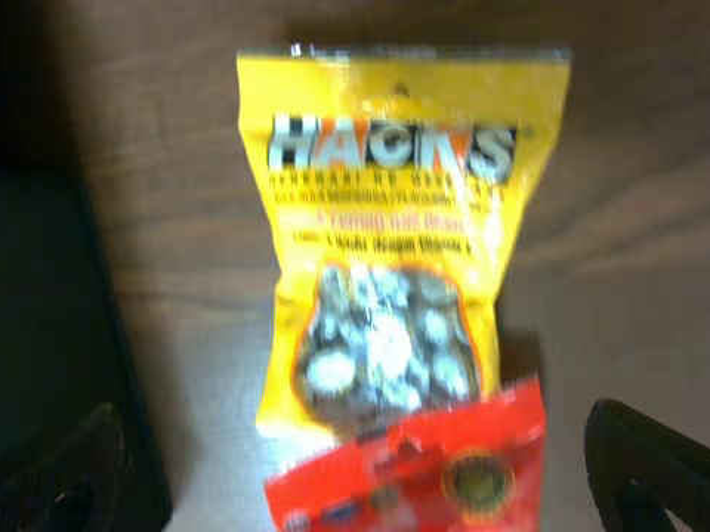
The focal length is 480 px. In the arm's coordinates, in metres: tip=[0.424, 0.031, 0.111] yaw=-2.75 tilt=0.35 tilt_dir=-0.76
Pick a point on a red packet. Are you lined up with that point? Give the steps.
Red packet: at (441, 473)
Spot straight below the gripper: (381, 328)
Error right in the image ≈ 0.024 m
Error up in the image ≈ -0.054 m
Image right, in the arm's axes = (cos(yaw), sin(yaw)) = (cos(-2.75), sin(-2.75)) = (-0.924, -0.382)
Image up, in the arm's axes = (-sin(yaw), cos(yaw)) = (0.382, -0.924)
Move = error right · image right + error up · image up = 0.024 · (-0.924, -0.382) + (-0.054) · (0.382, -0.924) = (-0.043, 0.041) m
Goal = tip + move = (0.424, 0.031) + (-0.043, 0.041) = (0.381, 0.072) m
Distance to move = √((-0.043)² + 0.041²) = 0.059 m
Lined up (within 0.02 m)? 0.059 ≥ 0.02, so no
